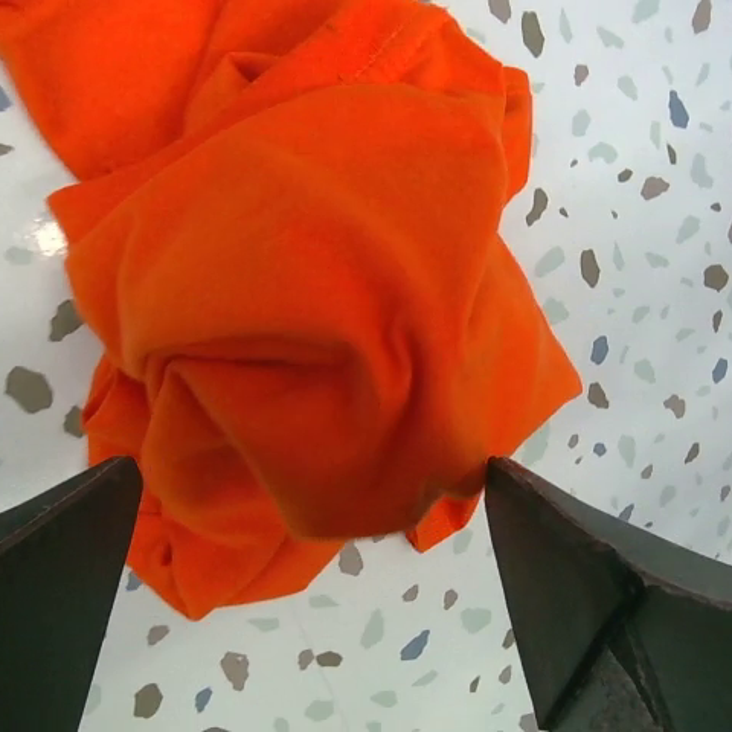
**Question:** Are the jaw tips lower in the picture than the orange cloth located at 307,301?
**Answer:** Yep.

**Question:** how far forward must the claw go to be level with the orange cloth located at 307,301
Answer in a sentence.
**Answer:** The gripper's remaining advance to be level with the orange cloth located at 307,301 is 30 mm.

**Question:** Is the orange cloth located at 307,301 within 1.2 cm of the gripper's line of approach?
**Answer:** nope

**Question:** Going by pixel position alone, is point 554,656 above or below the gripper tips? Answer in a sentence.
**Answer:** Point 554,656 appears below the gripper tips in the image.

